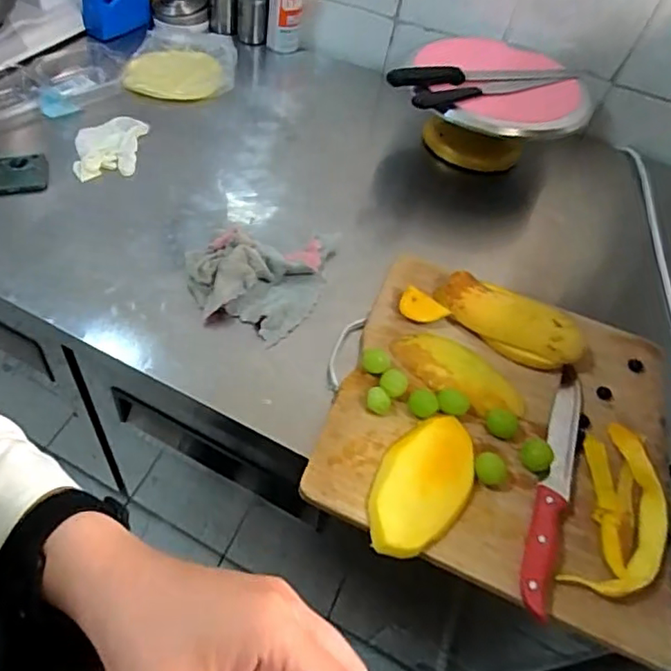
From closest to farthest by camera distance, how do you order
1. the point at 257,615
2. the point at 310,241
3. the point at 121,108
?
1. the point at 257,615
2. the point at 310,241
3. the point at 121,108

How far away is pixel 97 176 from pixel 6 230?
152 mm

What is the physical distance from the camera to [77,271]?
0.665 metres

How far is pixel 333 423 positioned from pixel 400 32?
79.9 cm

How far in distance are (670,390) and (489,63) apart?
57.0 centimetres

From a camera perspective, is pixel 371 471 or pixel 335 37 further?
pixel 335 37

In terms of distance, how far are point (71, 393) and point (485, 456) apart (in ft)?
1.955

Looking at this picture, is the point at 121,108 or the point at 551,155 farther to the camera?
the point at 551,155

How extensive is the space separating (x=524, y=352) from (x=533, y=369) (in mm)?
23

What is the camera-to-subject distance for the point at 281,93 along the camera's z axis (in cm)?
91.6

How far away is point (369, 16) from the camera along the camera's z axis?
0.978m

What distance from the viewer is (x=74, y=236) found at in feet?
2.308

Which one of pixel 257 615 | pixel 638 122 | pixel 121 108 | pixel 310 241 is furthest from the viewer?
pixel 638 122

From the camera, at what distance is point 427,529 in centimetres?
52.0

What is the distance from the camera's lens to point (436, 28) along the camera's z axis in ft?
3.162

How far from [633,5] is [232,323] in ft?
2.620

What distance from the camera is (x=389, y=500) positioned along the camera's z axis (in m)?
0.524

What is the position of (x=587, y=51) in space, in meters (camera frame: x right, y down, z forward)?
(0.422, -0.482, 0.899)

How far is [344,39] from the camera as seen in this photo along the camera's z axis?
102.2 centimetres

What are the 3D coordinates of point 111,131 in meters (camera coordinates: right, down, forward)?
(-0.357, -0.324, 0.792)

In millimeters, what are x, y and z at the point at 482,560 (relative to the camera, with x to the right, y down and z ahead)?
(127, 195, 531)

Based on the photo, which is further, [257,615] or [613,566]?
[613,566]

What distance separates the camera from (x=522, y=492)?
57.5 cm
